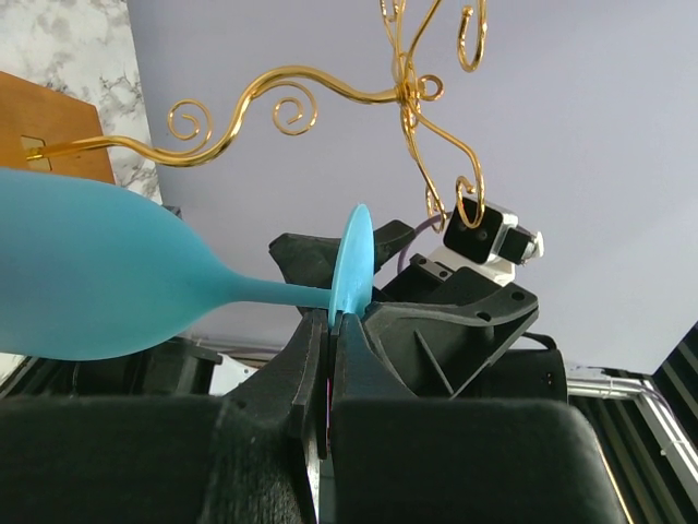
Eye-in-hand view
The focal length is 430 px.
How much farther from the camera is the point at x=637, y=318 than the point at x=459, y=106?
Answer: Around 0.19 m, I think.
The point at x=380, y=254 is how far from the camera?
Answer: I'd say 0.29 m.
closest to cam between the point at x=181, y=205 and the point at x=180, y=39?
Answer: The point at x=180, y=39, it seems.
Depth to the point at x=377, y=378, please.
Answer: It's roughly 0.09 m from the lens.
